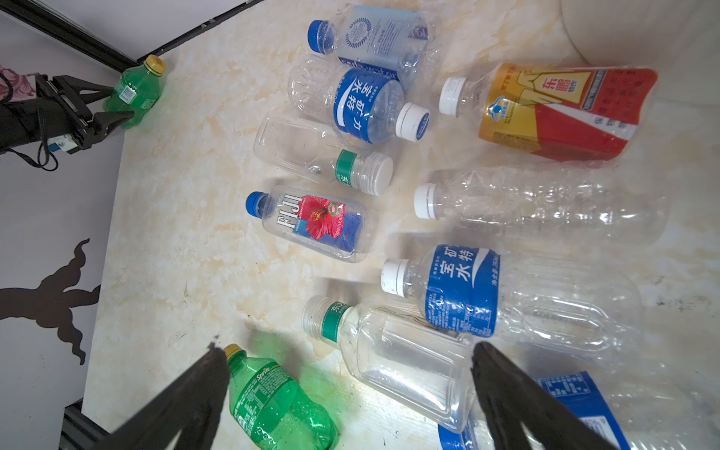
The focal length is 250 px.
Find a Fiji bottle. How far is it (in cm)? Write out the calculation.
Pixel: (323, 222)
Opposite edges: (301, 244), (316, 194)
Apparent size = sqrt((316 - 301)^2 + (244 - 194)^2) = 52 px
Real size: about 5.1 cm
Depth = focal length * real size / apparent size = 250 * 5.1 / 52 = 24.5 cm
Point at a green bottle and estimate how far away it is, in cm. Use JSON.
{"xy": [283, 420], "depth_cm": 24.4}
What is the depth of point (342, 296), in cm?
28.9
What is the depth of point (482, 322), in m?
0.175
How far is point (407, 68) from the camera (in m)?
0.239
